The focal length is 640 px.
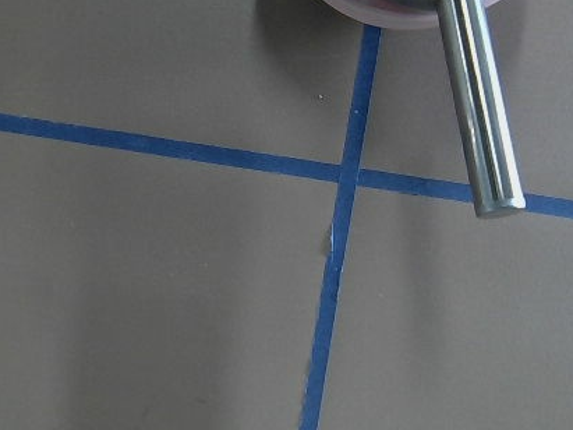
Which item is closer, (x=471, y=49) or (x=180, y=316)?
(x=471, y=49)

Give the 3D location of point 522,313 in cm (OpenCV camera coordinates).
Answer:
(13.4, 5.6, 36.4)

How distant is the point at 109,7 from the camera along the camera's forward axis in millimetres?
380

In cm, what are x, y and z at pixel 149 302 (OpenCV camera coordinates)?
(-7.8, 5.0, 36.8)

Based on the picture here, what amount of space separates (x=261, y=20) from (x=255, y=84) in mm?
37

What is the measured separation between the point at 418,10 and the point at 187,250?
17.8 cm

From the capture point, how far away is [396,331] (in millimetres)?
365

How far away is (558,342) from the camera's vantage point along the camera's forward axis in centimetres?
36.2

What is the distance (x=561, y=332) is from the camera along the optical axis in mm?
363

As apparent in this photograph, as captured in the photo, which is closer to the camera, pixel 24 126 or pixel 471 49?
pixel 471 49

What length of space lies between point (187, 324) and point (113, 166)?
100 mm

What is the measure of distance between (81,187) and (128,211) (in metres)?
0.031

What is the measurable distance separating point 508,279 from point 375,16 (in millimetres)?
164

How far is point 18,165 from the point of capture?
0.375 meters

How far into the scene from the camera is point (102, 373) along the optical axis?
1.202 ft

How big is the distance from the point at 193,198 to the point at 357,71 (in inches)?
4.69

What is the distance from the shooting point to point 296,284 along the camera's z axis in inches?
14.46

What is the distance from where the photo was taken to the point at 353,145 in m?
0.372

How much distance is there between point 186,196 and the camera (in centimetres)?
37.2

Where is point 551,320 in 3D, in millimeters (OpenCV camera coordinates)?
(151, 60, 363)
